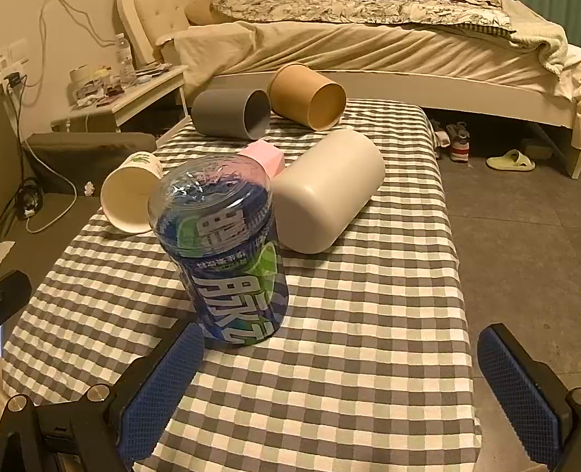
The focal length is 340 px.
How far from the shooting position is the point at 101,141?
75.6 centimetres

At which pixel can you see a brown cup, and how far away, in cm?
[307, 96], 41.3 cm

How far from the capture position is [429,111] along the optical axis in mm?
1353

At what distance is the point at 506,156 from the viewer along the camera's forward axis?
4.129ft

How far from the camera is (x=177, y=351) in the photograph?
0.310 feet

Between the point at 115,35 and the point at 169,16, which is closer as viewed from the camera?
the point at 115,35

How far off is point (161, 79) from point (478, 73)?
3.979ft

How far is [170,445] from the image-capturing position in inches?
6.61

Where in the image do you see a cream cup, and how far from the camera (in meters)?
[329,199], 0.243 meters

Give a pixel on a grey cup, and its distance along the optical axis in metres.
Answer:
(234,113), 0.419 metres

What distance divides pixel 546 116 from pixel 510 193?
0.378 metres

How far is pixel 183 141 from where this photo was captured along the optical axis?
0.474m

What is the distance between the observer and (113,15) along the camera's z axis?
44.90 inches

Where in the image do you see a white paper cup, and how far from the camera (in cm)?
(130,193), 31.0 cm

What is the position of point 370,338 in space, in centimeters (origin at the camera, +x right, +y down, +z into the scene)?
(5.2, 6.8, 21.1)

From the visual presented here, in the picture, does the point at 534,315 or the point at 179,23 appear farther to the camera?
the point at 179,23

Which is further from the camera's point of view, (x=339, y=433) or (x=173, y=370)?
(x=339, y=433)

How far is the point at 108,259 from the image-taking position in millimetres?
300

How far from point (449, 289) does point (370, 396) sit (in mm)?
104

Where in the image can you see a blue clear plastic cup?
(225, 250)

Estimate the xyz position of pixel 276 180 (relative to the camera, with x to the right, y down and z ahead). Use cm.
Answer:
(-1.1, -4.2, 25.5)

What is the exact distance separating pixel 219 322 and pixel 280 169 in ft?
0.572
